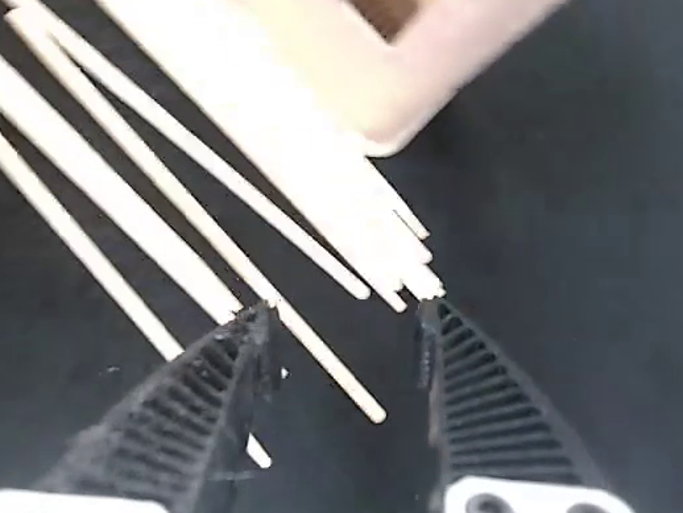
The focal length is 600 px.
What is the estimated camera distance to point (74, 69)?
20.3 cm

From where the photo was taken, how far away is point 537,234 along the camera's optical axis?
10.36 inches

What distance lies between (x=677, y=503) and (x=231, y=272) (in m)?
0.215

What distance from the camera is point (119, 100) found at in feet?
0.679

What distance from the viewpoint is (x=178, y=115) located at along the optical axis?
0.704 feet

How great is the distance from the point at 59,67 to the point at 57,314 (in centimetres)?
8.4

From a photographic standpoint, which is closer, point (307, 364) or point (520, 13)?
point (520, 13)

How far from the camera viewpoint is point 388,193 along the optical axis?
239 mm

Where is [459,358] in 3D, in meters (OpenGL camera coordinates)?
(0.021, -0.018, -0.109)

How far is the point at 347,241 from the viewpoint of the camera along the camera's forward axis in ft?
0.753

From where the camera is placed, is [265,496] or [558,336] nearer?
[265,496]

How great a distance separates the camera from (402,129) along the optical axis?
9.09 inches

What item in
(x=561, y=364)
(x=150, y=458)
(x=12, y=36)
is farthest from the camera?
(x=561, y=364)

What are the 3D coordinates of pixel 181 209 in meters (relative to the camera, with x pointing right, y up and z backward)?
(-0.057, 0.017, -0.210)

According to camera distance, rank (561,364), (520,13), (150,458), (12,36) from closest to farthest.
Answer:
(150,458)
(520,13)
(12,36)
(561,364)

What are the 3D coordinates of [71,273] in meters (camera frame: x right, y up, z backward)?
(-0.088, -0.006, -0.194)

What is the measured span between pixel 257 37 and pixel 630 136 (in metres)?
0.185

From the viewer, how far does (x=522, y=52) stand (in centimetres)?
27.9

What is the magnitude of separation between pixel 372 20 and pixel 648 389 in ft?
0.650

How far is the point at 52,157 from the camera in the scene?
19.7 centimetres

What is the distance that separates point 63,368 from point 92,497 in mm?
122

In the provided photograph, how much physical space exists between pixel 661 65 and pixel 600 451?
0.193m

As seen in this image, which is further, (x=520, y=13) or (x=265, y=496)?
(x=265, y=496)
